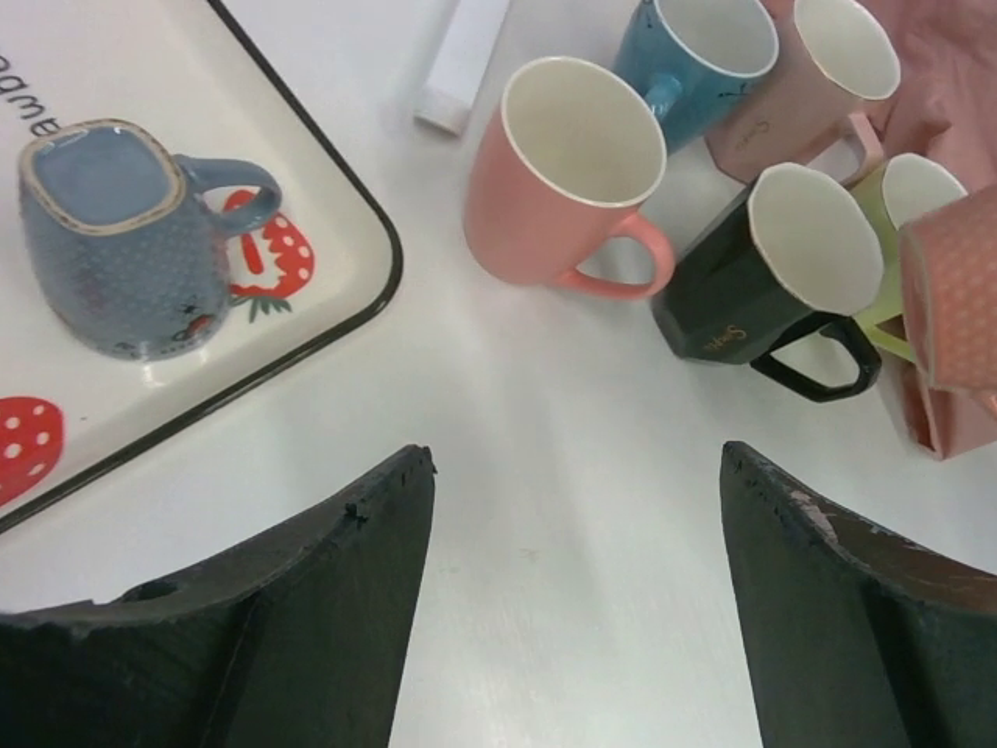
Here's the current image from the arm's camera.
[request] If a sideways scanning beam hits the grey-blue mug at 125,232 after the blue mug at 703,77, is it travelling toward the right or left? Format: JSON
[reply] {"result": "left"}
[request] To slide the grey-blue mug at 125,232 away from the dark pink handle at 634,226, which way do I push it, left or right, from the camera's view? Format: JSON
[reply] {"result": "left"}
[request] Would a camera move just long enough to touch the blue mug at 703,77 be too short to touch the grey-blue mug at 125,232? Format: JSON
[reply] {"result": "no"}
[request] After flipping this image so top swaps with bottom, is the strawberry tray at 38,412 on the right or left? Format: JSON
[reply] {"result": "left"}
[request] If the camera wanted to lean toward the blue mug at 703,77, which way would it lean, right or left? Format: JSON
[reply] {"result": "right"}
